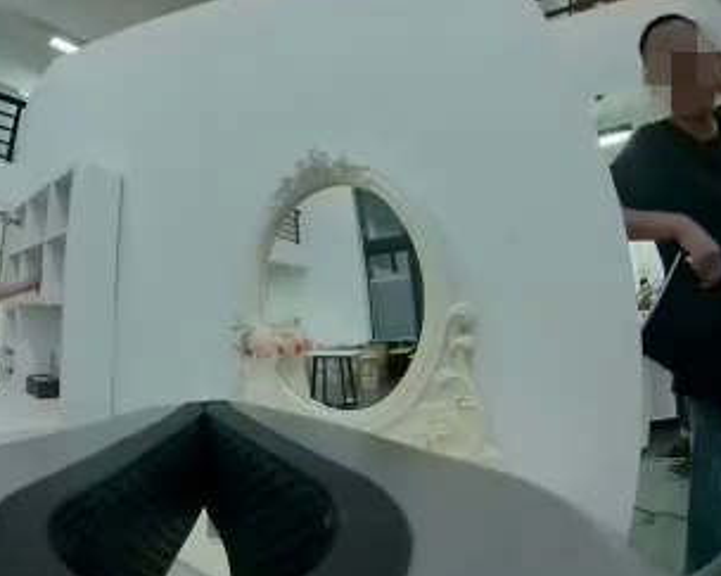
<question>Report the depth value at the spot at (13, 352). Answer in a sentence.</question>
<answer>The distance from the camera to the spot at (13, 352) is 138.3 cm.</answer>
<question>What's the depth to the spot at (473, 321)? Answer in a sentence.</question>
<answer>Measured from the camera, the spot at (473, 321) is 77.2 cm away.</answer>
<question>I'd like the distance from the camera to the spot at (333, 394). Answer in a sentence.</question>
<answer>The estimated depth of the spot at (333, 394) from the camera is 94.3 cm.</answer>
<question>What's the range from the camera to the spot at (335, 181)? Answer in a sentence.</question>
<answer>The spot at (335, 181) has a depth from the camera of 87.6 cm.</answer>
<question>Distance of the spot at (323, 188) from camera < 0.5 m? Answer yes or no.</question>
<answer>No.</answer>
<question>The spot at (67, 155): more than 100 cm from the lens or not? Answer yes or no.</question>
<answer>Yes.</answer>
